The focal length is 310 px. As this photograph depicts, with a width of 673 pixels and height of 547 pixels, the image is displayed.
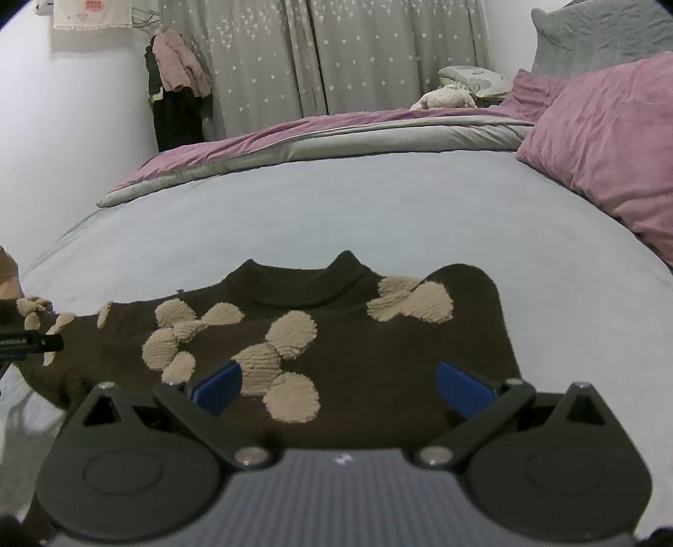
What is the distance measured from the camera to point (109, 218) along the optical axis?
0.91 meters

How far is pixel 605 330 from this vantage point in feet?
0.68

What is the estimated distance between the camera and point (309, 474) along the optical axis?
5.0 cm

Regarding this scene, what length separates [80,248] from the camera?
2.269ft

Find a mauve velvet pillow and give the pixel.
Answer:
(605, 148)

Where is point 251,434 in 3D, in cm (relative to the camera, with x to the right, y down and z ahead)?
(-5.9, 9.3, 18.0)

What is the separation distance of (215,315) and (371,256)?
18.8 centimetres

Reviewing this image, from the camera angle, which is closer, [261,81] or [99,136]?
[99,136]

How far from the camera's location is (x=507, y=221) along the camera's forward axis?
39.7cm

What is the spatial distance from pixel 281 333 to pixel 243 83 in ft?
8.19

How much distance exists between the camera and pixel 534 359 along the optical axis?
0.675 feet

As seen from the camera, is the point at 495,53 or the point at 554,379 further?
the point at 495,53

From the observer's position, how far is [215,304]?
0.30 meters

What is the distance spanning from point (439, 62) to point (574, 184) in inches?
79.31

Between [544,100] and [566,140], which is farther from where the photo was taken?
[544,100]

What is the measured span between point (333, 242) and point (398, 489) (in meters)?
0.38

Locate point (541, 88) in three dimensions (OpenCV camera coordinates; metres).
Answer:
(0.730, -0.740, 0.792)

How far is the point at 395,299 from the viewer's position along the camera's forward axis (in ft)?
0.88
